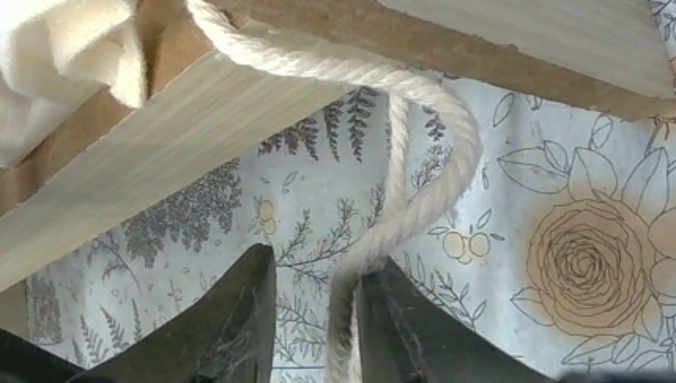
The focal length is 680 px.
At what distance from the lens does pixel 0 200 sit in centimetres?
21.5

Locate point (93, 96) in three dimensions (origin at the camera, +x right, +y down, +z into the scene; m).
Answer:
(-0.063, -0.024, 0.173)

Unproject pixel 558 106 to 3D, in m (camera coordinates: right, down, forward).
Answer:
(0.069, -0.027, 0.215)

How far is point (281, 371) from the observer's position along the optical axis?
0.303 meters

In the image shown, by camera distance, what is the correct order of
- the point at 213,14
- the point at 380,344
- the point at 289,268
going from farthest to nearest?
the point at 289,268 → the point at 213,14 → the point at 380,344

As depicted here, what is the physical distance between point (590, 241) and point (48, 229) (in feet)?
0.589

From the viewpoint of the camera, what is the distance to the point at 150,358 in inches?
3.32

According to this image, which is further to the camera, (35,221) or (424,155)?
(424,155)

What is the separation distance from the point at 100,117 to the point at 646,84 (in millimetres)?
137

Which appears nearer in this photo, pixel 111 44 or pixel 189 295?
pixel 111 44

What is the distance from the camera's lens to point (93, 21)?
0.127 meters

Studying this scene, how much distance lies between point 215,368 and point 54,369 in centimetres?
9.5

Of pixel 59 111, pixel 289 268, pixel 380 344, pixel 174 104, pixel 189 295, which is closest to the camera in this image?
pixel 380 344

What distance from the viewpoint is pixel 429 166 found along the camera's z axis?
0.249m

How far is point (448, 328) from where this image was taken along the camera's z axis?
0.096 meters

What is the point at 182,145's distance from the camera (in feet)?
0.618

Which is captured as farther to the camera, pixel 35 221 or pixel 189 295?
pixel 189 295

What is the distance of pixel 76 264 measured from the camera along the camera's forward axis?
45.7 cm

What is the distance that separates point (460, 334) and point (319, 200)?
0.652 feet

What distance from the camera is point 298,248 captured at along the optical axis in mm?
299

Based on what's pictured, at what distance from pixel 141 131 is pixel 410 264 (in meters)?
0.121

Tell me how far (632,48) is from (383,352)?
120 mm

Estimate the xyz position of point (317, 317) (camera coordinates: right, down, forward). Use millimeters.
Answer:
(-9, 53, 288)
